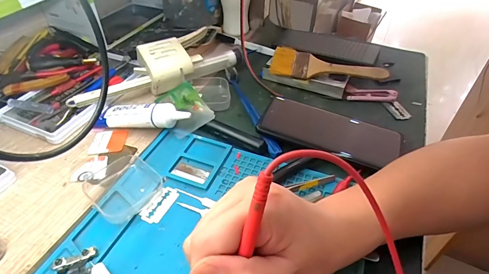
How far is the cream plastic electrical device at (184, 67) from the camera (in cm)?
46.5
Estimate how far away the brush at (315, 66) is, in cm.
45.6
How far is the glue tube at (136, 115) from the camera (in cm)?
38.6
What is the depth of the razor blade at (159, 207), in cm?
31.0
